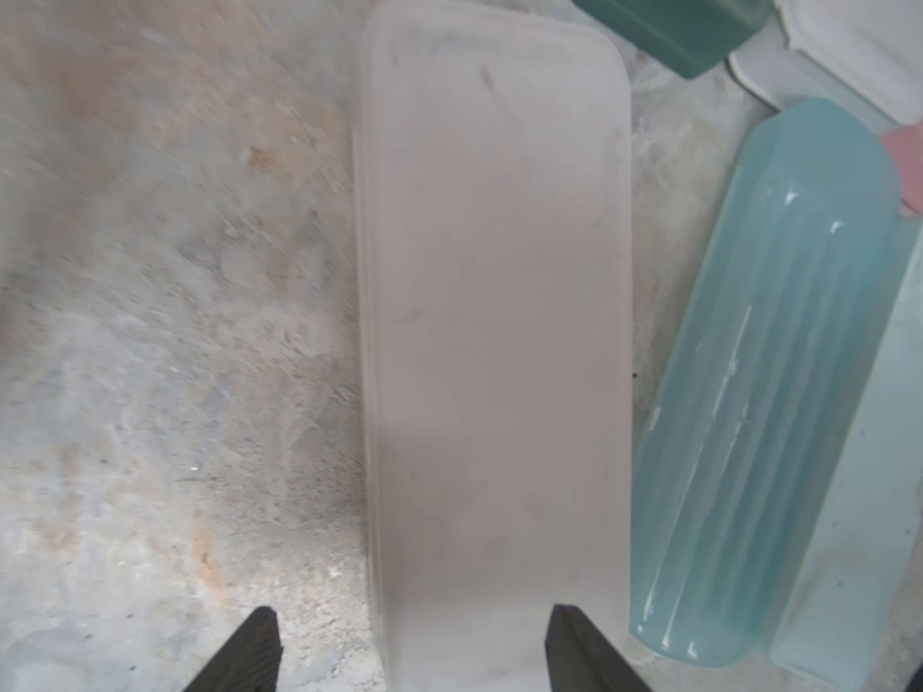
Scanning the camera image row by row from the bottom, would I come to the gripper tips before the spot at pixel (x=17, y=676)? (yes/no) no
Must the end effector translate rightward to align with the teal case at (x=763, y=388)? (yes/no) yes
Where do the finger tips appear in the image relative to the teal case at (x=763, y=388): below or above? below
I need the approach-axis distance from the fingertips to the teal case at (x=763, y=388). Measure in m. 0.095 m
